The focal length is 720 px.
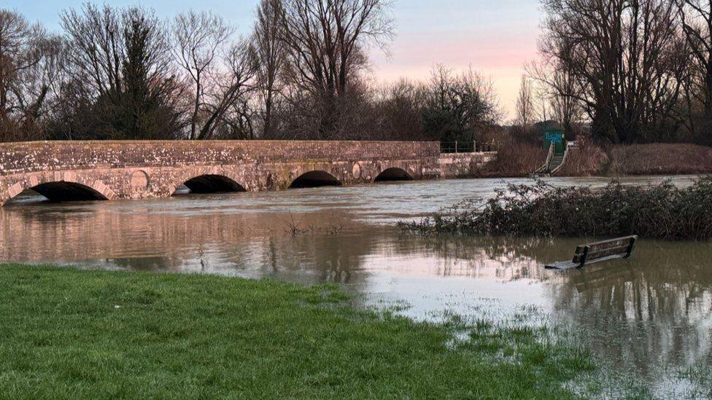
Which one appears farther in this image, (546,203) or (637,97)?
(637,97)

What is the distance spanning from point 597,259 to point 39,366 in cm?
889

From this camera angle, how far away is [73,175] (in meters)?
27.9

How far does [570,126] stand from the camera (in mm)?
61406

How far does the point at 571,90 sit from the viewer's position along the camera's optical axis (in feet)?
182

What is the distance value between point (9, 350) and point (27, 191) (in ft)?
120

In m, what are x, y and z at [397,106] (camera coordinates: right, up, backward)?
(3.52, 7.89, -60.19)

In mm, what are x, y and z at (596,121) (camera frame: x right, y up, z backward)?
(16773, 5498, -50062)

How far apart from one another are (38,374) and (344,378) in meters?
2.25

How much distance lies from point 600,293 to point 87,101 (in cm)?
4092

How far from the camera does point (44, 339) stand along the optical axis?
630 centimetres

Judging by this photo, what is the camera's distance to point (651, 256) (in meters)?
12.5

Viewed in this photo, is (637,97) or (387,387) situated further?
(637,97)

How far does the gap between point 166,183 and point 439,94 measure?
102ft

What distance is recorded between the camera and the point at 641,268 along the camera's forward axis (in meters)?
11.4

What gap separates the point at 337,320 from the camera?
7258 millimetres

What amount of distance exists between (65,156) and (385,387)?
25.3 m

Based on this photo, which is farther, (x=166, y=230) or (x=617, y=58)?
(x=617, y=58)

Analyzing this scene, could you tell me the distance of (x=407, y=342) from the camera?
6379 millimetres

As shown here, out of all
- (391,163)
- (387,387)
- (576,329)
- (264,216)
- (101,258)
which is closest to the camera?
(387,387)

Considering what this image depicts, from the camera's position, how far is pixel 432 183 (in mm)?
41219

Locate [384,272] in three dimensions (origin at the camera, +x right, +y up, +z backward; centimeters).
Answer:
(45, -114, -1123)

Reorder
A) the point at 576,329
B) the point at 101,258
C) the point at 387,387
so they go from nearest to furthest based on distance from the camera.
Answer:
the point at 387,387, the point at 576,329, the point at 101,258
